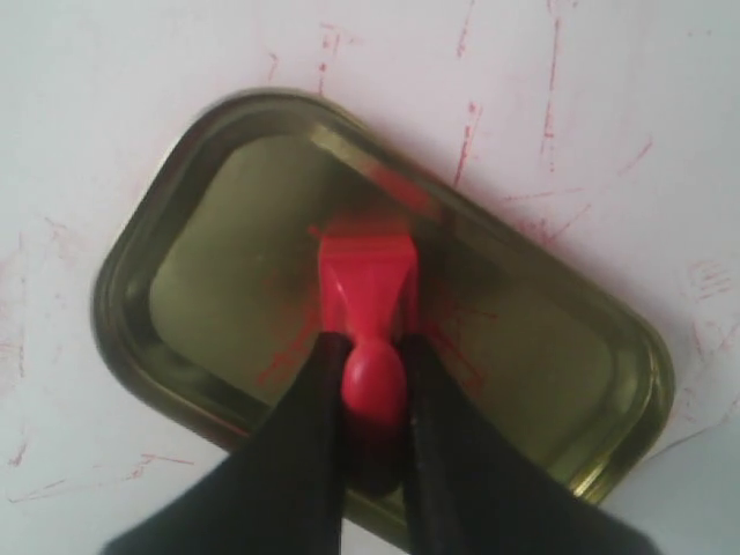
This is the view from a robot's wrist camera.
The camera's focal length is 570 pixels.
Query: Depth of the stamp from the viewer?
Result: 103 millimetres.
